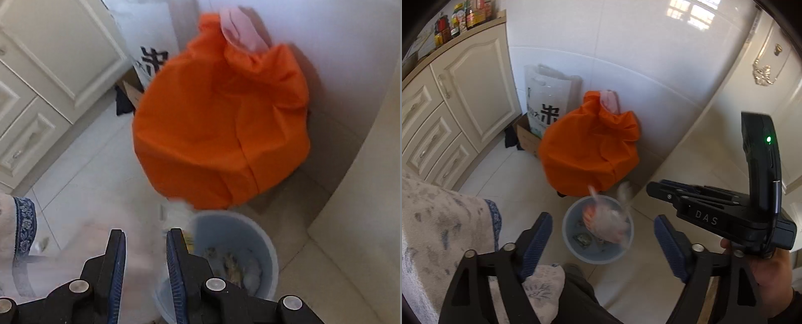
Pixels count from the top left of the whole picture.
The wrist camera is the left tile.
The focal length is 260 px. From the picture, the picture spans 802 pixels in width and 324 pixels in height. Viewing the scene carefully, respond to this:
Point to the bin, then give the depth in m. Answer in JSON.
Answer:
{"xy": [265, 250], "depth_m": 0.453}

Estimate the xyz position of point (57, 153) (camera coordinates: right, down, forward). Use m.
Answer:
(-0.615, -0.040, 0.988)

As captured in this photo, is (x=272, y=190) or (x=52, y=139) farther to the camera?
(x=52, y=139)

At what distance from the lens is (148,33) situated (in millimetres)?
507

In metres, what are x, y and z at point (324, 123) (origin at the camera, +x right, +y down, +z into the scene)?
(0.270, -0.081, 0.495)

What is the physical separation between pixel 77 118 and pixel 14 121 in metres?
0.273

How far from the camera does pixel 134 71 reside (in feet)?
2.633

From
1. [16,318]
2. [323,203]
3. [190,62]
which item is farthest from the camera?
[323,203]

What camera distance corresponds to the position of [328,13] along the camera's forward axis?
0.933 feet

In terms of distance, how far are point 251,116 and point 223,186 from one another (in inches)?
5.22

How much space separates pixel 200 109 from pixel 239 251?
1.233 ft

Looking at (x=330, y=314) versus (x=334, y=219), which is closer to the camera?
(x=334, y=219)

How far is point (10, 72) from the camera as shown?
2.117 ft

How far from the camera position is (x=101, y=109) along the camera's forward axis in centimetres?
104.4

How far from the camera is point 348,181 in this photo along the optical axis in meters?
0.338

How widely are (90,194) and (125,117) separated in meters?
0.351

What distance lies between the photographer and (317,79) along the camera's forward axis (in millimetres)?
417

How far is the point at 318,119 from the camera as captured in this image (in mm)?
504
